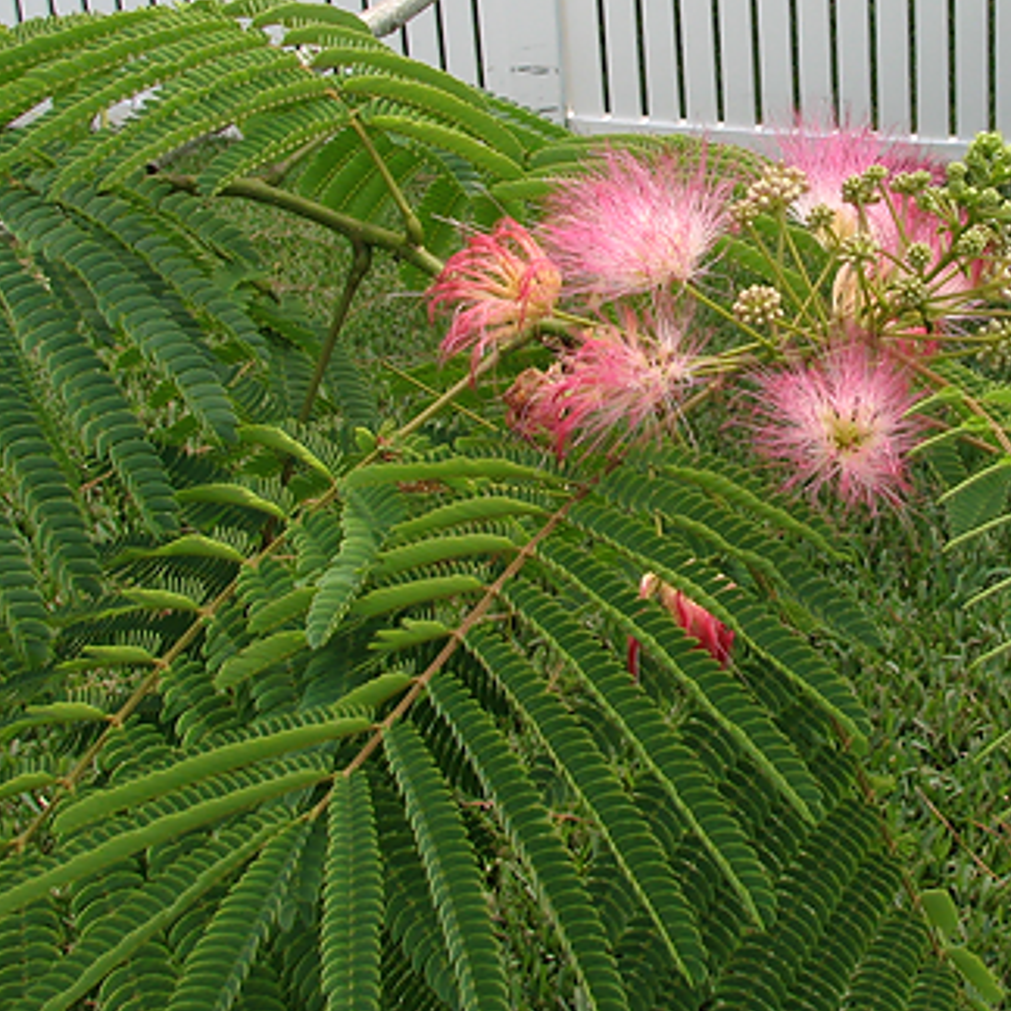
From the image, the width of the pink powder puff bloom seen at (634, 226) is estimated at 48 mm.
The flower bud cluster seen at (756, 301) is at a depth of 562 mm.
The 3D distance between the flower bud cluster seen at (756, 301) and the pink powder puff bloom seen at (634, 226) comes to 47 mm.
